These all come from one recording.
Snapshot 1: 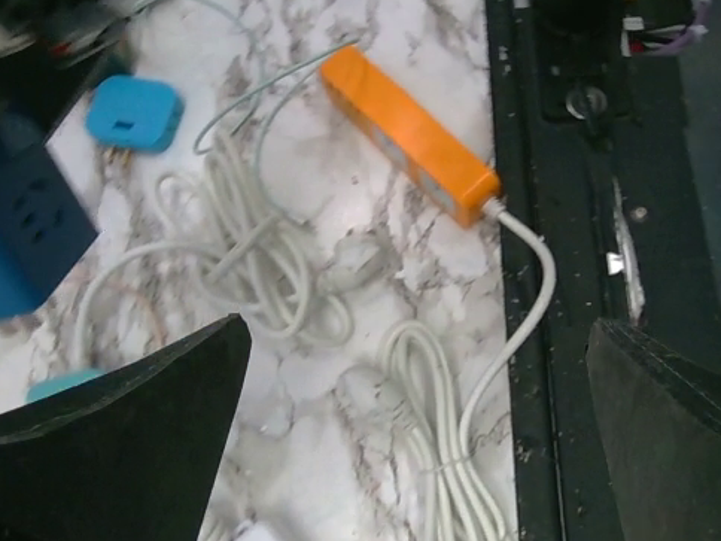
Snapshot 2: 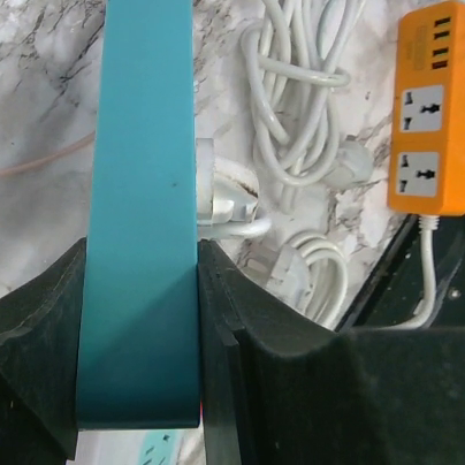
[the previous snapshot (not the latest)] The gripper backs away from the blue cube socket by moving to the right.
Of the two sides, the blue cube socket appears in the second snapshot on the left.
